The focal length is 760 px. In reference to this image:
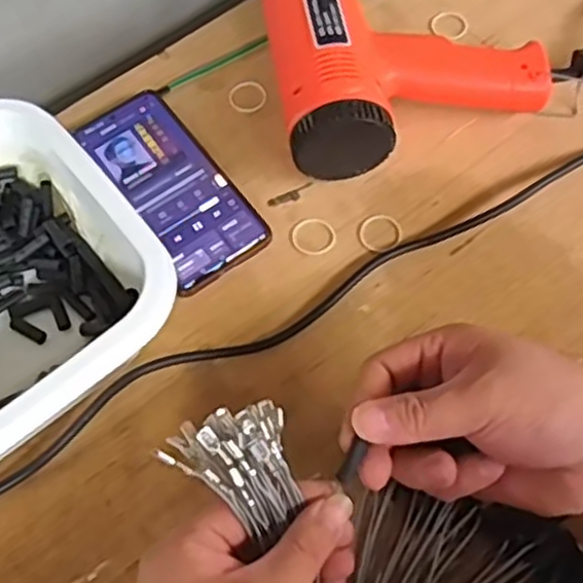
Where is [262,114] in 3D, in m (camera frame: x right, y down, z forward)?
(-0.022, -0.135, 0.571)

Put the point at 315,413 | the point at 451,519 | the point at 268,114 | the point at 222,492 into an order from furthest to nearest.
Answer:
the point at 268,114
the point at 315,413
the point at 451,519
the point at 222,492

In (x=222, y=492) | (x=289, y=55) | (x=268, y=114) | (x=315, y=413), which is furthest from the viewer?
(x=268, y=114)

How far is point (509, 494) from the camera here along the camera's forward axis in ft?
1.23

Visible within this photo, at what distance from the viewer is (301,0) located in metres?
0.52

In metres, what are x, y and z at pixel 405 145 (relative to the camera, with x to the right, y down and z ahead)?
(0.082, -0.105, 0.541)

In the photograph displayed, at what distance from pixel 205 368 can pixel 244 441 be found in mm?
127

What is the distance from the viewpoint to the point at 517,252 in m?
0.50

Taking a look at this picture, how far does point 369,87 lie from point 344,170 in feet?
0.19

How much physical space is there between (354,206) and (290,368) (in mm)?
125

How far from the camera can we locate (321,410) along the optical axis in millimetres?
466

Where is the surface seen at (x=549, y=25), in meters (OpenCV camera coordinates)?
(0.202, -0.209, 0.586)

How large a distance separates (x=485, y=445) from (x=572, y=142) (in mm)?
275

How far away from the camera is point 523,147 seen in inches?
21.27

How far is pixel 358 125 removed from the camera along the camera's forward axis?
482mm

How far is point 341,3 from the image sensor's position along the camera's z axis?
1.721 feet

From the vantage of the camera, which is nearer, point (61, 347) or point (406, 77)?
point (61, 347)

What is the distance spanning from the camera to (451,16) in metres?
0.60

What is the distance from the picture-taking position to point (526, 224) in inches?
20.00

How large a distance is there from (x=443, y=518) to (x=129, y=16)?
47.1 cm

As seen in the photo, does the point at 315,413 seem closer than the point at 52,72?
Yes

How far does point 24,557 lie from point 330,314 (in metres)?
0.23

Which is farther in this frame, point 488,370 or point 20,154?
point 20,154
